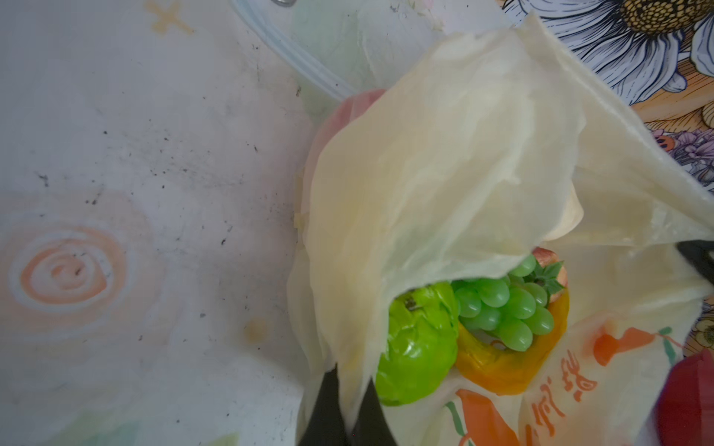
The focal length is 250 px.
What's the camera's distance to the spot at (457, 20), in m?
0.301 m
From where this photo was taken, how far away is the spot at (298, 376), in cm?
14.3 cm
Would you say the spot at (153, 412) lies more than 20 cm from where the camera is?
no
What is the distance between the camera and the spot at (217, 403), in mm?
123 mm
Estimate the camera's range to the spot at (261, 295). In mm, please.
141 mm
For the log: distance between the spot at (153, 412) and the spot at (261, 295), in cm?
6.3 cm
